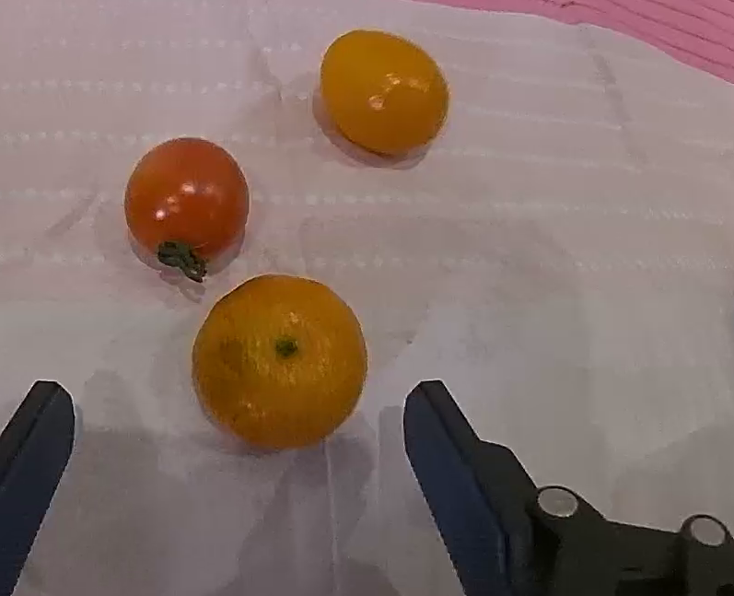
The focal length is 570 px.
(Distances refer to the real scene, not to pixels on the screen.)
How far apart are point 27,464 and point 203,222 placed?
6.7cm

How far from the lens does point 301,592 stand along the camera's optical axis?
0.12m

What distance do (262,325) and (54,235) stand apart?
0.07 meters

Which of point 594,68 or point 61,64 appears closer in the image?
point 61,64

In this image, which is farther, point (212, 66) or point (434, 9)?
point (434, 9)

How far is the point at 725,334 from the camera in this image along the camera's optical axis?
0.18 m

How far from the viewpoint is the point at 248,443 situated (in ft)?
0.42

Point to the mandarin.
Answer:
[278, 359]

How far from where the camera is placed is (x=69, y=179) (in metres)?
0.14

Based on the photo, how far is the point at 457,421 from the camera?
100mm

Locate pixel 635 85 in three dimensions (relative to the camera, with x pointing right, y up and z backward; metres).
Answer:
(0.126, 0.089, -0.223)

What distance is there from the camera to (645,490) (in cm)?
15.3

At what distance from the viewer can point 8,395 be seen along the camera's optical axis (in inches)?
4.53

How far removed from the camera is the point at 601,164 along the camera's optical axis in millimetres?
196

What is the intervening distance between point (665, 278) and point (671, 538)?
12.7 centimetres

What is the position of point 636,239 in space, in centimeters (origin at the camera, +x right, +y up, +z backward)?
(9.8, 1.8, -18.6)

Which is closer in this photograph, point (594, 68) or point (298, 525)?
point (298, 525)

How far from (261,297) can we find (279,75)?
0.09 m
